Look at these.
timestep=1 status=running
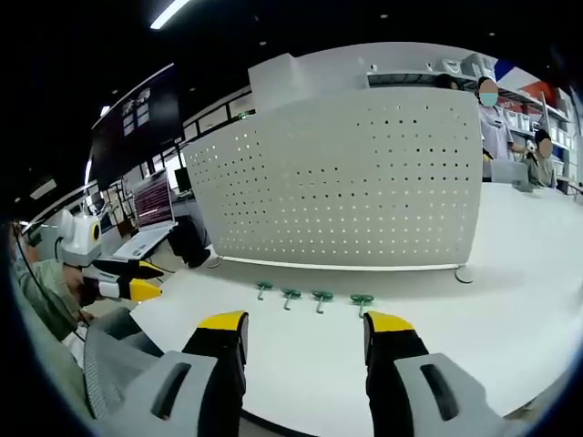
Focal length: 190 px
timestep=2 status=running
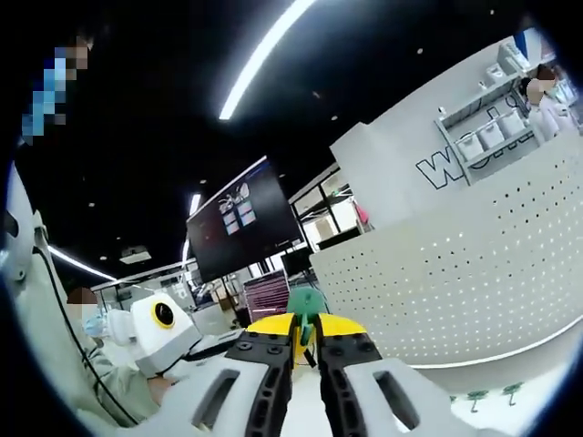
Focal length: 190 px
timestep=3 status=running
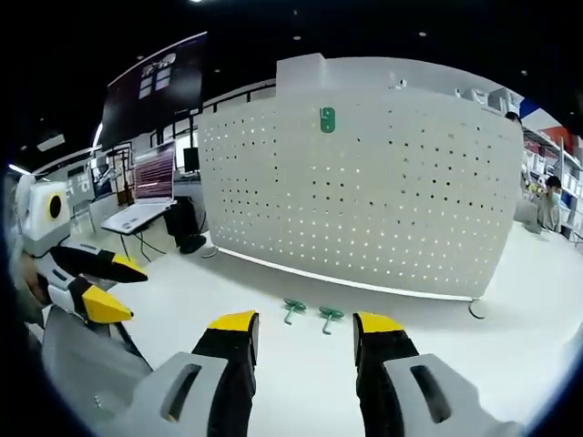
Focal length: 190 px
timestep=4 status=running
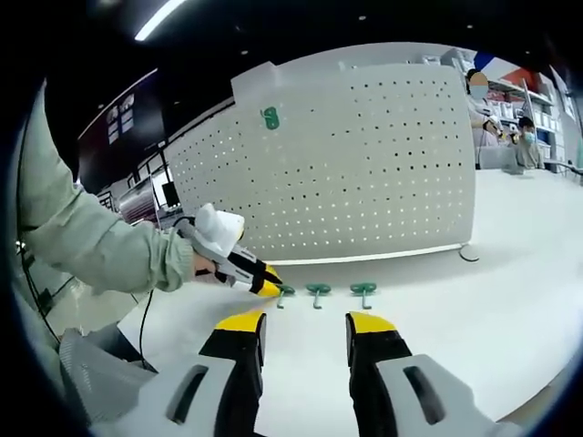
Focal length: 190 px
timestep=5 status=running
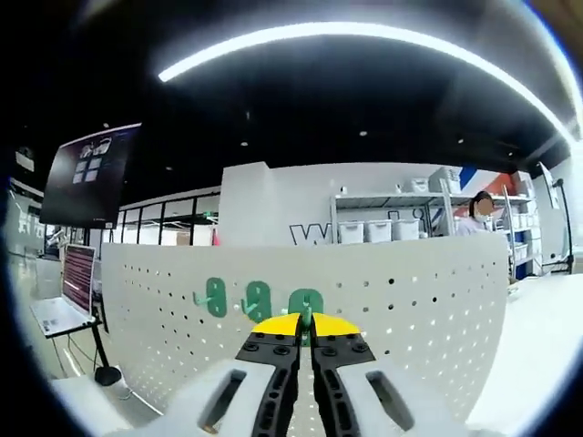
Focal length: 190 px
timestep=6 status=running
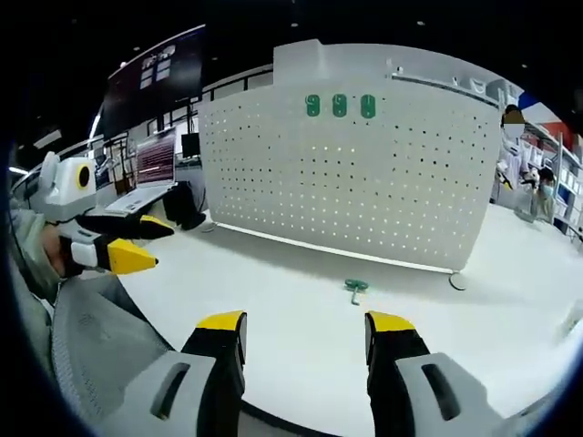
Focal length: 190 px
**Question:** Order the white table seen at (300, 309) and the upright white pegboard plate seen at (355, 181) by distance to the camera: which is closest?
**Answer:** the white table

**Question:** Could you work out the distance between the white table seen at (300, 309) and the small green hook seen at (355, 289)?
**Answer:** 10.5 cm

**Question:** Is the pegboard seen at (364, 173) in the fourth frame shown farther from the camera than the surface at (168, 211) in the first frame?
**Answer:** no

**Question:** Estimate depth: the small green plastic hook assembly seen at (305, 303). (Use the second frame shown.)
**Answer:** 11.4 cm

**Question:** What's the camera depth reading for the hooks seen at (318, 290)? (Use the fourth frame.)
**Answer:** 32.0 cm

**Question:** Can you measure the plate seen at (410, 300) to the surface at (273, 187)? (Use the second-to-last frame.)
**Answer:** 289.8 cm

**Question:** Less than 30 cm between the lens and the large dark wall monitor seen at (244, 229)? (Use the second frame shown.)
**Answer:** no

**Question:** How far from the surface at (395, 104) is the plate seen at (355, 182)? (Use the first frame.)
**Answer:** 16.5 cm

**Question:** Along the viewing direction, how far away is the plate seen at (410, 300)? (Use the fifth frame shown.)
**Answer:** 15.8 cm

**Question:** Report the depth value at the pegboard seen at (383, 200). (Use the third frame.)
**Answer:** 29.6 cm

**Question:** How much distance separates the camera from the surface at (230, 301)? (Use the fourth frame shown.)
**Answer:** 35.0 cm

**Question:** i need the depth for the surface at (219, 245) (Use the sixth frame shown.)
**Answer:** 46.8 cm

